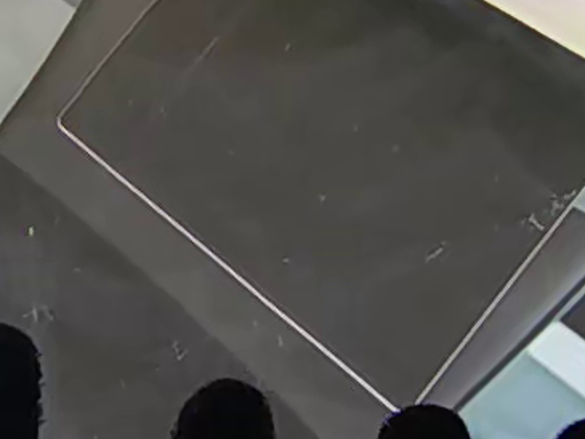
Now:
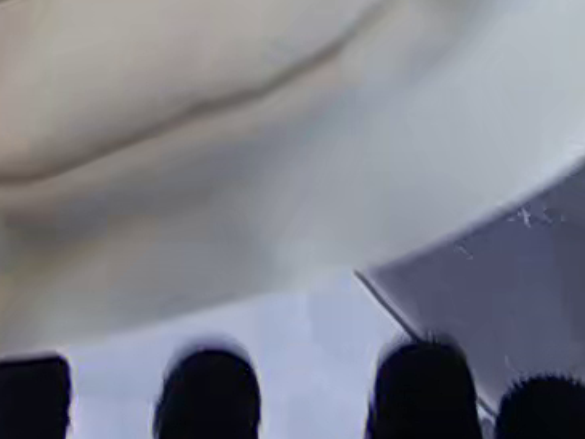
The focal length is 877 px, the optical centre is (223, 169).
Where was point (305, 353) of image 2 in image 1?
out of view
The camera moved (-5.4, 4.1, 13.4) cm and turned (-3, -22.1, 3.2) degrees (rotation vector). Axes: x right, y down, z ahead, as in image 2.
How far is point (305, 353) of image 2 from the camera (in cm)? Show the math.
Same point in image 1: out of view, so can't triangulate
Depth ~ 60.4 cm
